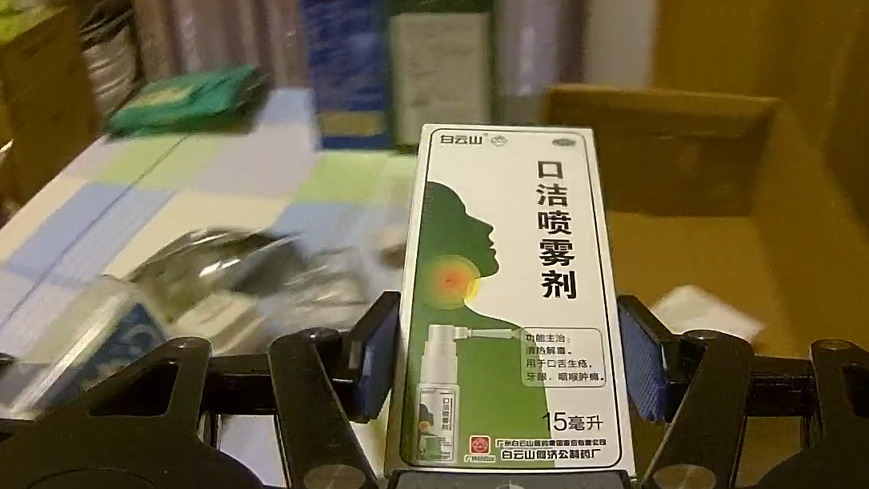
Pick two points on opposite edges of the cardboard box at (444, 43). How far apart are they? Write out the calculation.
Physical size ≈ 11.3 cm
Edges: (387, 43), (497, 43)
Size in the image = 497 - 387 = 110 px
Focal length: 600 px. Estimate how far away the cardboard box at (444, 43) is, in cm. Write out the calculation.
Depth = focal length · physical size / size in the image = 600 · 11.3 / 110 = 61.6 cm
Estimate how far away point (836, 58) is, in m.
0.769
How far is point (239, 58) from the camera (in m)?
1.635
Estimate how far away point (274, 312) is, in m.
0.449
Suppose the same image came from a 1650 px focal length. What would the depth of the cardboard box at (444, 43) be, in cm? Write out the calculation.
Depth = focal length · physical size / size in the image = 1650 · 11.3 / 110 = 169.5 cm
